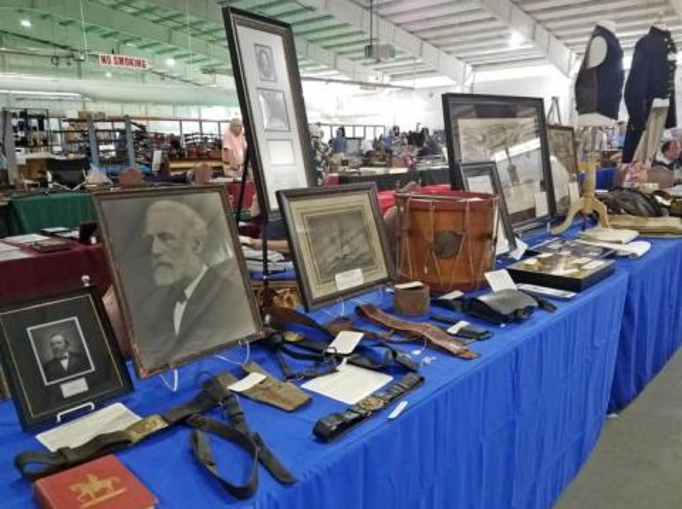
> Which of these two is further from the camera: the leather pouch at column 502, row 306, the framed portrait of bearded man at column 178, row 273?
Looks like the leather pouch.
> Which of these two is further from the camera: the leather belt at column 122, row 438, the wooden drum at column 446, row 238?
Looks like the wooden drum.
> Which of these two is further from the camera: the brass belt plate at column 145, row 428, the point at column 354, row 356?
Looks like the point at column 354, row 356.
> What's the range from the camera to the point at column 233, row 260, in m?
Somewhere near 1.941 m.
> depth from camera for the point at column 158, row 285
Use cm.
Approximately 177.4 cm.
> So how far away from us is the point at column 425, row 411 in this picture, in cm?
174.6 cm from the camera.
